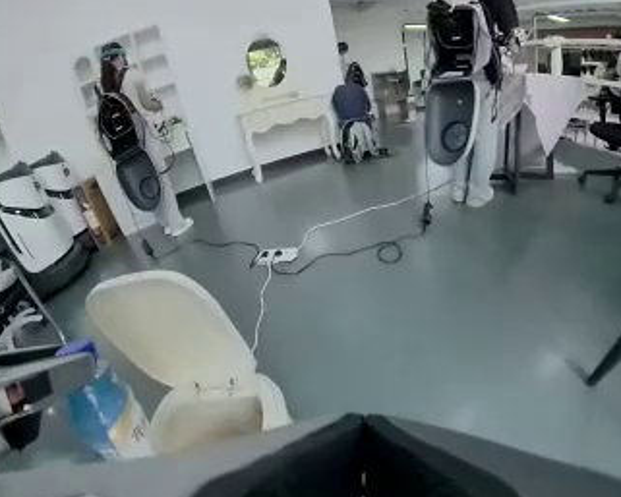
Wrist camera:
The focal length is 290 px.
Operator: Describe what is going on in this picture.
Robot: This is a large indoor workspace with a smooth grey-green floor and white walls, where a few people are standing or sitting with their backs mostly turned. Two of them wear dark backpacks, and cables run across the floor to a power strip. A toilet-like white object with its lid up is in the foreground, and furniture and equipment stand around the room.
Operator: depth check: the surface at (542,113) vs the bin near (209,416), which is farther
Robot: Looks like the surface at (542,113).
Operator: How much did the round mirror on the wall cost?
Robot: I can't tell the mirror's price from a photo.
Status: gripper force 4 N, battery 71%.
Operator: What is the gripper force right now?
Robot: The gripper force is 4 N.
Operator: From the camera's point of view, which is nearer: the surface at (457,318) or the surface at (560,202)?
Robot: Closer: the surface at (457,318)
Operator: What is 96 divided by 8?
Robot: 96 divided by 8 is 12.
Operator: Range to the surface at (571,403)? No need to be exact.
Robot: It's roughly 0.5 meters from the lens.
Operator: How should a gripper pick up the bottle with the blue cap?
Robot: Grip it gently around its body, keeping it upright.
